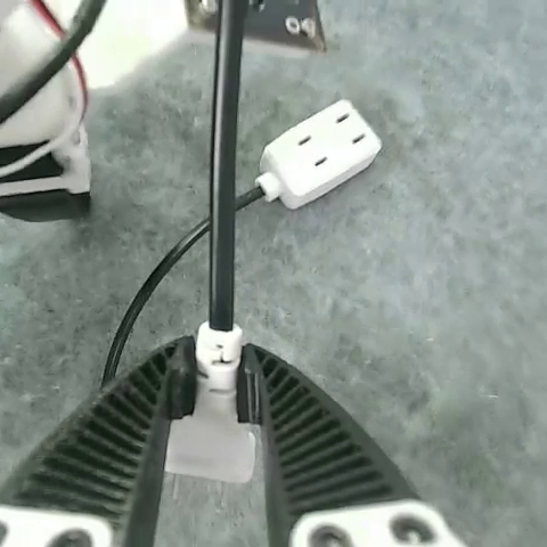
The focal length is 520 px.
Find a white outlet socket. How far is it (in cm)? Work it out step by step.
Position in the image: (320, 154)
Endpoints: (300, 123), (338, 184)
Size in pixels = √((338 − 300)² + (184 − 123)²) = 72 px
Real size ≈ 3.2 cm
Distance from the camera = focal length × real size / size in pixels = 520 × 3.2 / 72 = 23.1 cm
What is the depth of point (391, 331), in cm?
23.6
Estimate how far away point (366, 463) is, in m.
0.088
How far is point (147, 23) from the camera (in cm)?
25.3
